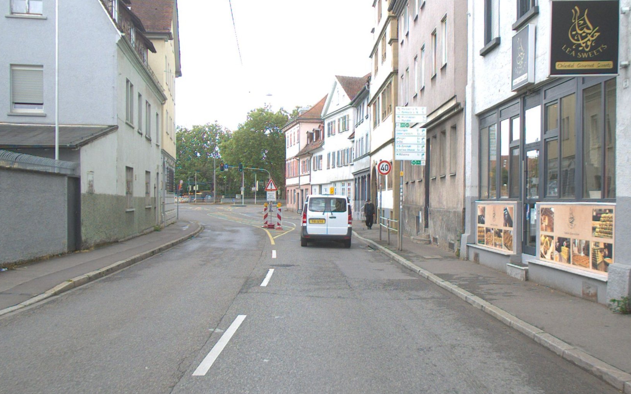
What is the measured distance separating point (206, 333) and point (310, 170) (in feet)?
214

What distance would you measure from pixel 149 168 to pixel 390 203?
12.8 metres

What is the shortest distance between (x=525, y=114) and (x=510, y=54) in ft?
4.82

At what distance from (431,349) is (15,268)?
33.9 ft

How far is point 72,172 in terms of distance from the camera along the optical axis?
18.3 m

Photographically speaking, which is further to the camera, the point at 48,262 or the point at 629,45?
the point at 48,262

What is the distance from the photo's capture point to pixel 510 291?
34.9ft

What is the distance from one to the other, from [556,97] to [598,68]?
3.62 meters

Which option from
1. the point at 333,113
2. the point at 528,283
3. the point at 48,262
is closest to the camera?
the point at 528,283

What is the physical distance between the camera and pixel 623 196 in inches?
341

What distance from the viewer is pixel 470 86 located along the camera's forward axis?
54.3ft

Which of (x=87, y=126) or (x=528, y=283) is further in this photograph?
(x=87, y=126)

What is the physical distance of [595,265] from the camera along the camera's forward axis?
9.69 metres

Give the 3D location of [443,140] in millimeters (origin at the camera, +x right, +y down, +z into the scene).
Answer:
(4282, -1820, 20812)

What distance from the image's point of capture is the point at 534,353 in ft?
22.0

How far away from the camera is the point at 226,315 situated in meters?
8.83

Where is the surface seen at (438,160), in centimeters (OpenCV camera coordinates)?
(424, -121, 2127)

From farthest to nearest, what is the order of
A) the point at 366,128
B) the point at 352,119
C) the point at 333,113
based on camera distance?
the point at 333,113
the point at 352,119
the point at 366,128

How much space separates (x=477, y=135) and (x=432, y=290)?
6.02 m

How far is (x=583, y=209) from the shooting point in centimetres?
1006

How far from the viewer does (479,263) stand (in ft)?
51.1

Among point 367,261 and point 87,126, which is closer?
point 367,261

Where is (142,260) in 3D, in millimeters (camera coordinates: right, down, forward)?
(-4899, 1709, 17691)
